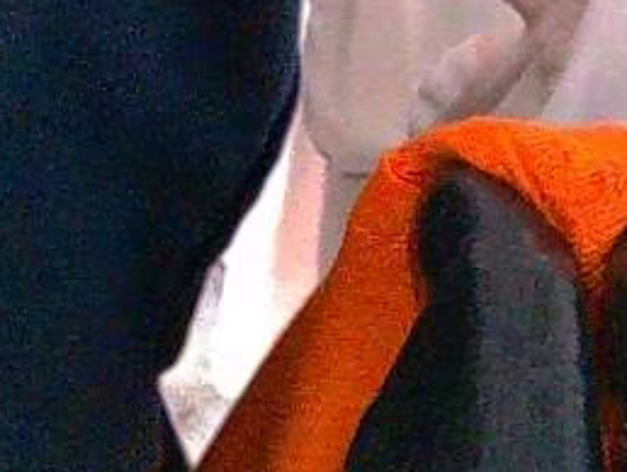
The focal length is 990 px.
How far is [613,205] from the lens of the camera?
2.96 inches

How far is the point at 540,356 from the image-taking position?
0.201 ft

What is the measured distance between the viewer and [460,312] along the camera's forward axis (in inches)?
2.57

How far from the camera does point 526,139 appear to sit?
3.11 inches

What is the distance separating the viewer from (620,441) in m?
0.059

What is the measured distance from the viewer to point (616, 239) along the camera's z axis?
7.4 centimetres

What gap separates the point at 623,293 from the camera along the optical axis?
0.068m

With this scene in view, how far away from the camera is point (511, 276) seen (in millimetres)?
67
